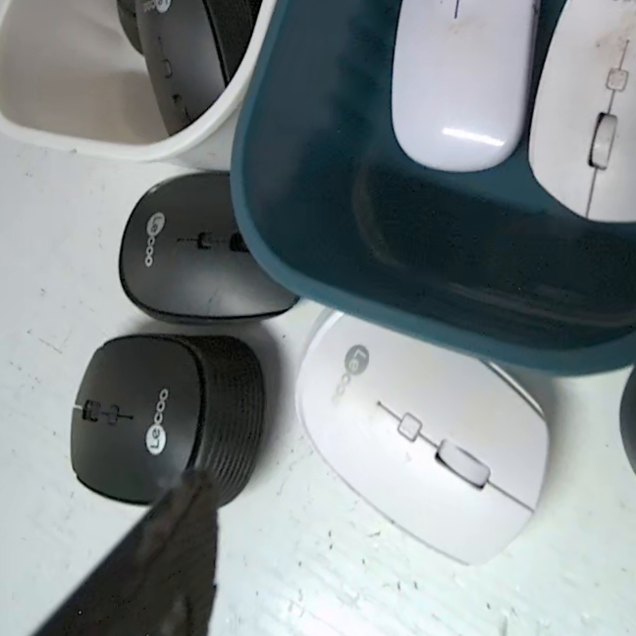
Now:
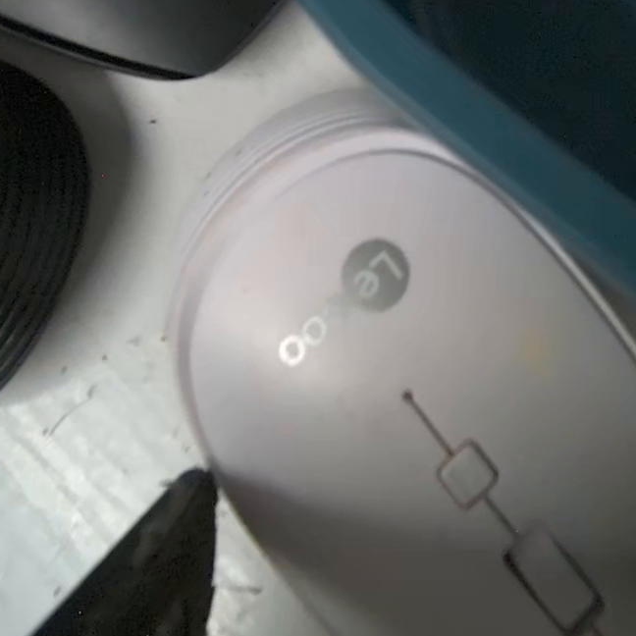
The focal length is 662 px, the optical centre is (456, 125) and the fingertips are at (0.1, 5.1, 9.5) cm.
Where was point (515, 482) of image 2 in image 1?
[429, 423]
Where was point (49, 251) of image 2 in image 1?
[253, 407]
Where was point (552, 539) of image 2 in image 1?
[453, 445]
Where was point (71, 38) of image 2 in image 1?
[240, 314]
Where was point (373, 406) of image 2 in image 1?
[367, 412]
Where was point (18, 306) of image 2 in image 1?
[246, 436]
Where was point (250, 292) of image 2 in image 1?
[317, 386]
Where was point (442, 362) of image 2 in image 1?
[388, 384]
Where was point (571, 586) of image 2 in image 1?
[471, 465]
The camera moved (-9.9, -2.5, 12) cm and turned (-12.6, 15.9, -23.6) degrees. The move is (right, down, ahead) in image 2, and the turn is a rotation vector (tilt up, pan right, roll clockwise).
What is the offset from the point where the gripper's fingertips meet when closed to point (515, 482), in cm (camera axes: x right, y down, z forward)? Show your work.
In image 1: (429, 423)
Lens distortion: small
Corrected for the turn = (429, 423) rotated by (12.6, -15.9, 23.6) degrees = (160, 206)
Disparity in x = 160 - 515 = -355 px
Pixels from centre = 160 - 456 = -296 px
Depth = (focal length * move right - pixels from centre * move ahead) / disparity = (662 * (-9.9) - (-296) * 12) / (-355) = (-6553.8 - (-3552)) / (-355) = -3001.8 / (-355) = 8.5 cm
Right of the camera ~ 0.8 cm
Down from the camera ~ 4.3 cm
From the fingertips = (right, down, depth) - fingertips = (0.8, 4.3, 8.5) - (0.1, 5.1, 9.5) = (0.7, -0.8, -1.0) cm
If I closed now, would that point be between the fingertips? maybe
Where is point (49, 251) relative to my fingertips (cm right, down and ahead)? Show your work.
In image 1: (253, 407)
Lens distortion: small, but non-square pixels can throw off triangulation
Estimated depth ~ 10.8 cm
Right of the camera ~ -6.7 cm
Down from the camera ~ 1.9 cm
From the fingertips = (right, down, depth) - fingertips = (-6.7, 1.9, 10.8) - (0.1, 5.1, 9.5) = (-6.8, -3.2, 1.3) cm
If I closed now, would that point be between the fingertips? no
